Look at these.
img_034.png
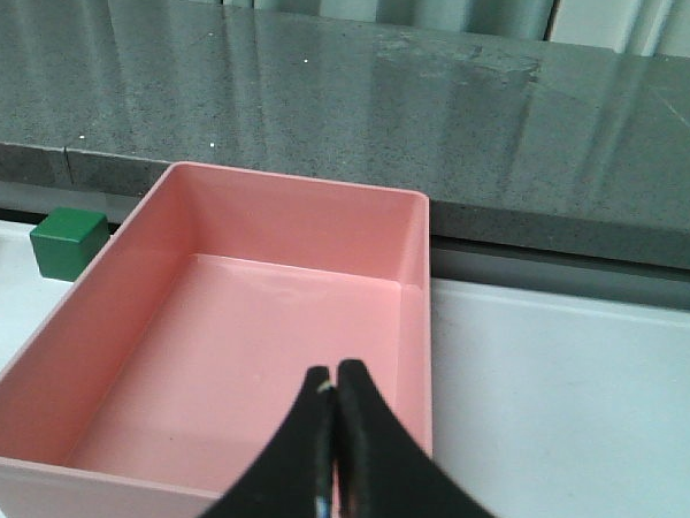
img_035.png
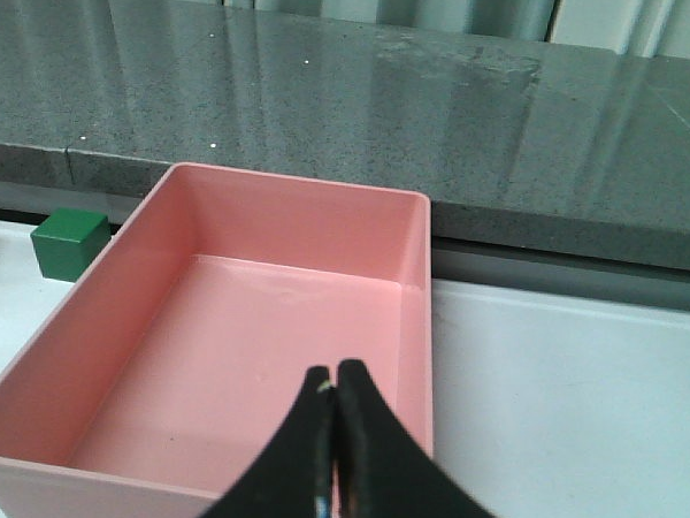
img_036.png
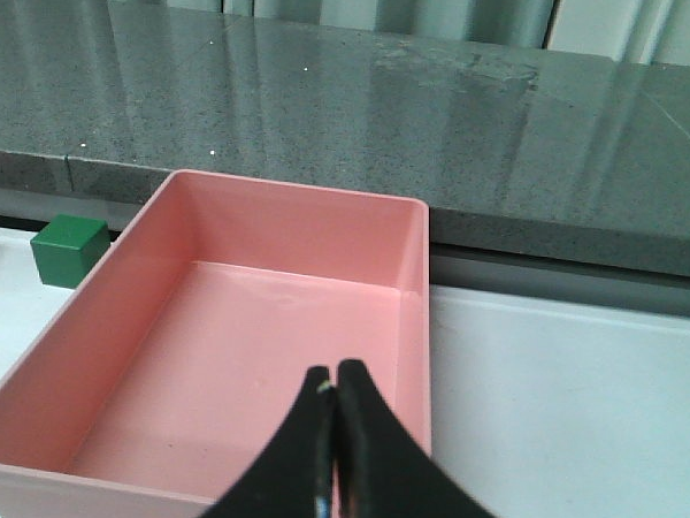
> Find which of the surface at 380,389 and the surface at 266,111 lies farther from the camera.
The surface at 266,111
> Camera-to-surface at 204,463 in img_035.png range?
38.0 cm
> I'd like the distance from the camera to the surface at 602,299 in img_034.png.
56.8 cm
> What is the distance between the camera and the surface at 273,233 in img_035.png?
54.0 cm
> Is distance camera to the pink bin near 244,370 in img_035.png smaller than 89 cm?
Yes
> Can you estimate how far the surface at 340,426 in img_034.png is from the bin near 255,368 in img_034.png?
36.8 cm
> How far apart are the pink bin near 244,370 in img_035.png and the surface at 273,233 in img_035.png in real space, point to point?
14.6 cm
